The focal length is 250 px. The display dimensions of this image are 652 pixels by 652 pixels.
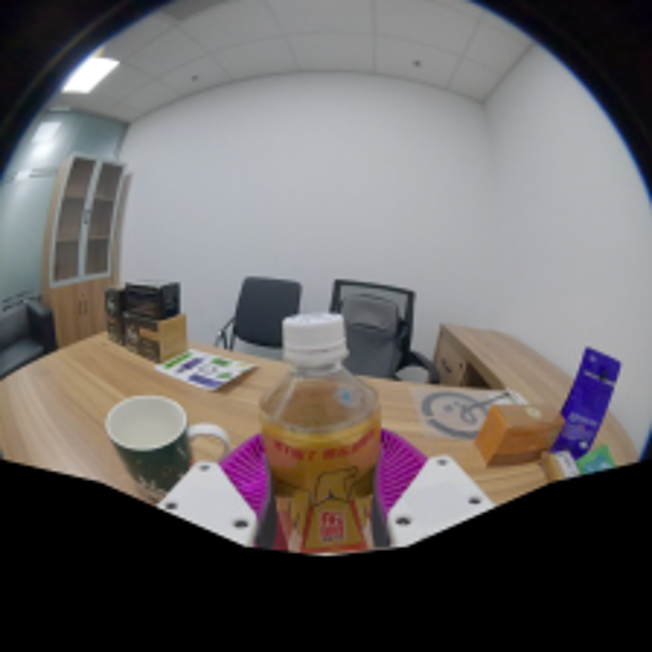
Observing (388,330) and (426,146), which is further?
(426,146)

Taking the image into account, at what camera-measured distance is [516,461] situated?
0.26 meters

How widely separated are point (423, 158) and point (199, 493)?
1.88 metres

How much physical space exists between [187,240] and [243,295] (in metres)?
0.81

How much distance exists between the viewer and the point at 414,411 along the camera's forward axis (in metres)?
0.44

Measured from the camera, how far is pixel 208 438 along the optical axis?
29.9cm

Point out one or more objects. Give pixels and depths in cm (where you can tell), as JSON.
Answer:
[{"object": "purple box", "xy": [592, 403]}, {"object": "bottle", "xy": [321, 438], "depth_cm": 8.8}, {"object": "printed sheet", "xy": [211, 371], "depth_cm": 48.4}, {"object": "table", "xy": [59, 414]}]

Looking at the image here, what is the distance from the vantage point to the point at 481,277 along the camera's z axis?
1497 mm

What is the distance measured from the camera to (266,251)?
1636mm

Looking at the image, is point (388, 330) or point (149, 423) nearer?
point (149, 423)

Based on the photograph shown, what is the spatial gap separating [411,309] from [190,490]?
126.2cm

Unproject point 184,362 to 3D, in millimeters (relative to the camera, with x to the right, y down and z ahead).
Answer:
(-317, 84, 497)

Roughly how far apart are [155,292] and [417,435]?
0.56 m

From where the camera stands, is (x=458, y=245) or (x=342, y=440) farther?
(x=458, y=245)

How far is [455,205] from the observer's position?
55.34 inches

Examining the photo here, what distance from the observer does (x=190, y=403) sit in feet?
1.20

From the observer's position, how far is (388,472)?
0.09 m

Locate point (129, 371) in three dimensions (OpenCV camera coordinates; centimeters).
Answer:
(-41.8, 9.8, 40.6)
